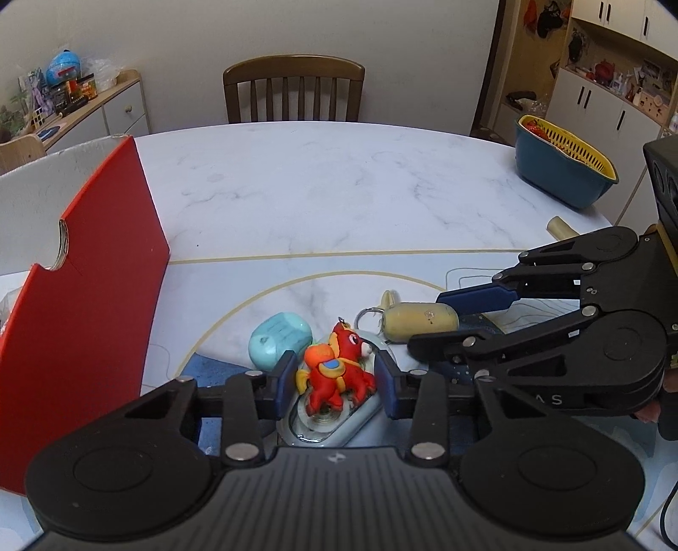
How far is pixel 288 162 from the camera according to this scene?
13.81 inches

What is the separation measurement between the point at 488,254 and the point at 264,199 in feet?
0.718

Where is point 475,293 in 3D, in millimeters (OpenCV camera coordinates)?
(88, 7, 187)

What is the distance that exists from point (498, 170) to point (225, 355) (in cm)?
42.3

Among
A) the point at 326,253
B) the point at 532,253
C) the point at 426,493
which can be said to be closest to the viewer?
the point at 426,493

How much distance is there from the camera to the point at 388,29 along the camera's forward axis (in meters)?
0.817

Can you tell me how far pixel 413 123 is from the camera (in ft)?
3.638

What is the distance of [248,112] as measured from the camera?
3.073 feet

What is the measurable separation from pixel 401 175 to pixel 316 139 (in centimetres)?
13.6

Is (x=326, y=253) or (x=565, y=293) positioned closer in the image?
(x=565, y=293)

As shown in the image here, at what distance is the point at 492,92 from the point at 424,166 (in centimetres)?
289.3

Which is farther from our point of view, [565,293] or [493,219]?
[493,219]

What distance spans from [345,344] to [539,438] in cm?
11.4

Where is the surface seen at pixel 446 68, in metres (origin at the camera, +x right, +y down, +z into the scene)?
(0.416, -0.801, 0.937)

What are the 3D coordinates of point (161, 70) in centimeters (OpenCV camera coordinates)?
(-60.3, -73.4, 78.9)

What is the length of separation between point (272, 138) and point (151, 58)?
33.95 inches

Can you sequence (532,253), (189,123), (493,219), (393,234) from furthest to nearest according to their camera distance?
(189,123) → (493,219) → (393,234) → (532,253)

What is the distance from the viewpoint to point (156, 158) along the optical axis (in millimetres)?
360

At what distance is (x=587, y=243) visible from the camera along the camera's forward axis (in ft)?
0.489

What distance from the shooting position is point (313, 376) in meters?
0.146

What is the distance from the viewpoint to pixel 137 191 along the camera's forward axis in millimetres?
175

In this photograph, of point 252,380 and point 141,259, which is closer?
point 252,380

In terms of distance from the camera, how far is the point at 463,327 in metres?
0.212
